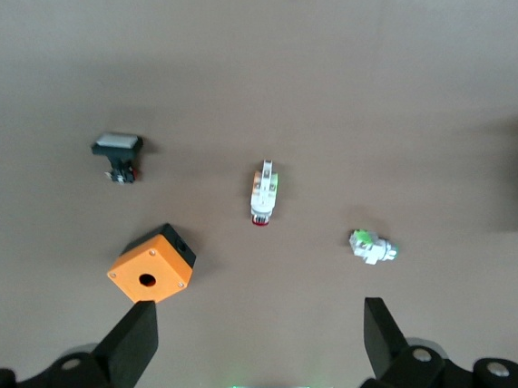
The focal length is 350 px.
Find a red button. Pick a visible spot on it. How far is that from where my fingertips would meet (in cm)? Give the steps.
Where the fingertips would meet: pixel (262, 307), depth ≈ 16.4 cm
Red button: pixel (262, 192), depth ≈ 43.6 cm
Ahead = object depth − fingertip depth = 43.6 − 16.4 = 27.2 cm
Right of the fingertips ≈ -1.7 cm
Down from the fingertips ≈ -4.0 cm
Straight-line distance = √(ahead² + right² + down²) = √(27.2² + (-1.7)² + (-4.0)²) = 27.5 cm
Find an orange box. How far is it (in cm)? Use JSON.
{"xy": [151, 266], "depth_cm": 43.8}
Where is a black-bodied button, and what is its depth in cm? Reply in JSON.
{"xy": [117, 147], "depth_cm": 41.1}
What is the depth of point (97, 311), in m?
0.549
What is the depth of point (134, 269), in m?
0.439
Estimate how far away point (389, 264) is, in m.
0.529
